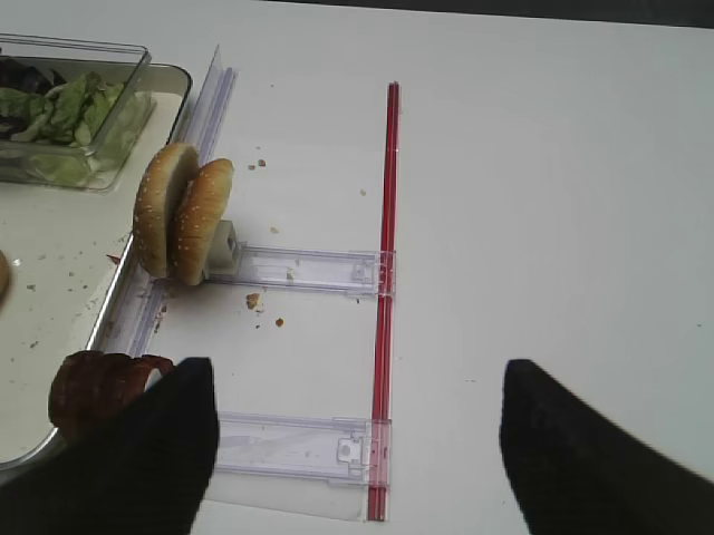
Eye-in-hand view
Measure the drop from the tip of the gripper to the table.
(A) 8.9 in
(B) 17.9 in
A
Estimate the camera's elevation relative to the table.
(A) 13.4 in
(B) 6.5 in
A
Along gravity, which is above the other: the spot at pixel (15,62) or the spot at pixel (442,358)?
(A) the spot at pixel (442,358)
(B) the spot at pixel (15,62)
B
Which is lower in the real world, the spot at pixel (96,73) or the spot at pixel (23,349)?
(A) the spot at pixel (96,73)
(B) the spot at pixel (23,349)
B
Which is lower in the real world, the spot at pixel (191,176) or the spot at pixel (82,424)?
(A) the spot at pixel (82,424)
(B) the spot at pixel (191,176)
A
